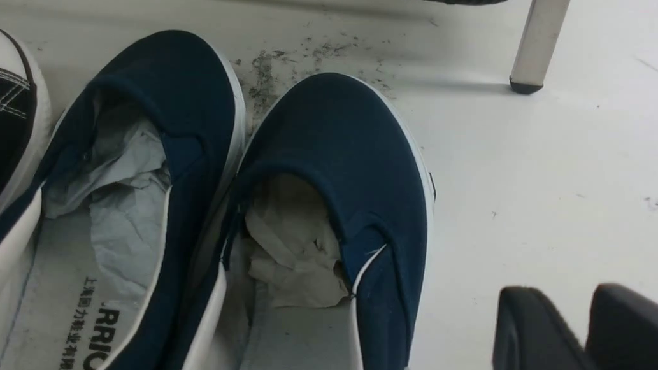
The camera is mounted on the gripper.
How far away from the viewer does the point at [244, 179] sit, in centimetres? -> The estimated depth of the point at [244, 179] from the camera is 20.8 cm.
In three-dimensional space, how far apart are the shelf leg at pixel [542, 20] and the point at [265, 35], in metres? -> The shelf leg at pixel [542, 20] and the point at [265, 35] sit about 0.196 m from each other.
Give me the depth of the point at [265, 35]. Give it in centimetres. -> The camera sees the point at [265, 35] at a depth of 43.7 cm.
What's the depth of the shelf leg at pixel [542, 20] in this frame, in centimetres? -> The camera sees the shelf leg at pixel [542, 20] at a depth of 35.8 cm.
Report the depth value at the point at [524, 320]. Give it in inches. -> The depth of the point at [524, 320] is 3.8 in.
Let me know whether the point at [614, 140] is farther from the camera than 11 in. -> yes
